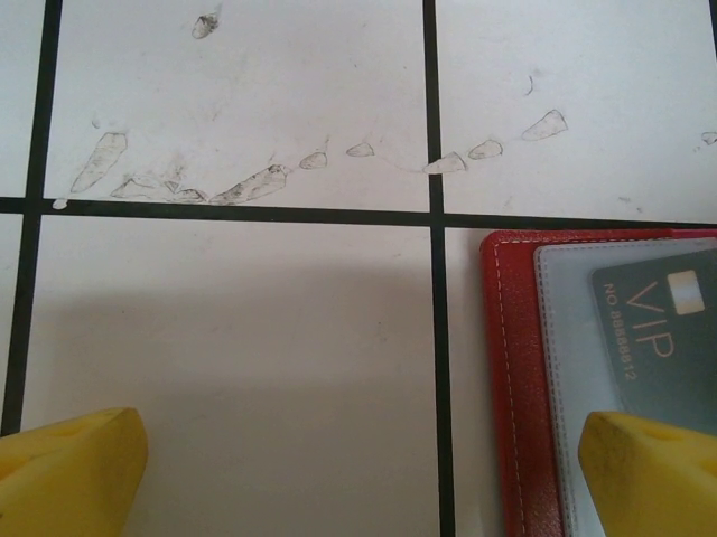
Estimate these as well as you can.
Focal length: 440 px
1. By how much should the gripper move forward to bring its tips level with the red wallet located at (x=521, y=397)?
0.6 inches in the pointing direction.
2. By how much should the gripper move forward to bring its tips level with the black card located at (x=658, y=302)?
1.2 inches in the pointing direction.
3. Left or right of the claw is the red wallet located at (x=521, y=397)?
Right, I think.
4. Whether the black card located at (x=658, y=302) is to the gripper's right. Reply YES or NO.
YES
